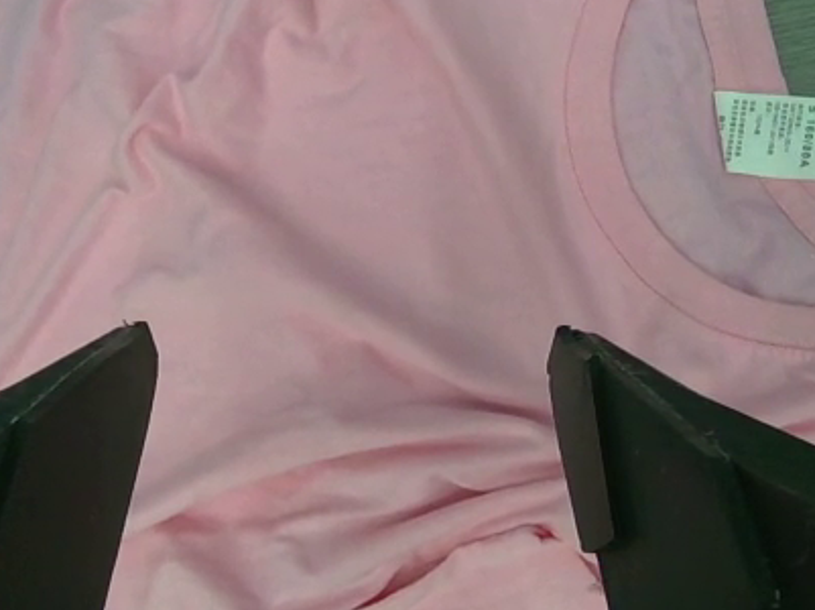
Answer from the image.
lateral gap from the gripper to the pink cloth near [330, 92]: left 15 millimeters
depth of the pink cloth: 363 millimeters
